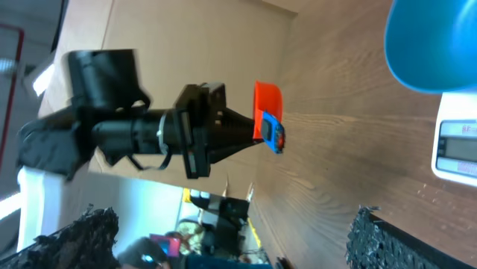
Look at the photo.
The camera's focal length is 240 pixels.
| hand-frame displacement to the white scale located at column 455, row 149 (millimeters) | right by 226, down by 48, forward by 150 |
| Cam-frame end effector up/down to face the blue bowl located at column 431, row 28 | up |
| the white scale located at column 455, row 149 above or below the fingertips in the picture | above |
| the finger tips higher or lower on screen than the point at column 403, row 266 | higher |
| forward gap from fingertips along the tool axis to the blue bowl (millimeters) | 209 |
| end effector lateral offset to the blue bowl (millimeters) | right by 206 |
